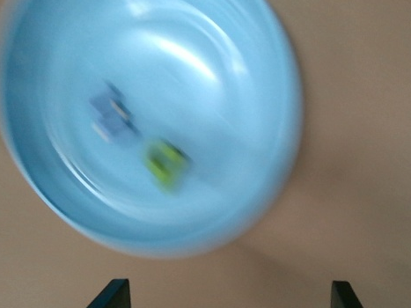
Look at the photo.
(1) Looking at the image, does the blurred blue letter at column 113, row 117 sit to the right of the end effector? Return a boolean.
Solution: False
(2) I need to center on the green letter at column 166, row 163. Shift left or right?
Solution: Looks like left.
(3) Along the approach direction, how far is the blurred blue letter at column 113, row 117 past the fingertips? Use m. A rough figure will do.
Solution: Close to 0.08 m.
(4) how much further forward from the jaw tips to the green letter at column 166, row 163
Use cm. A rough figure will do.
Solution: 8 cm in the pointing direction.
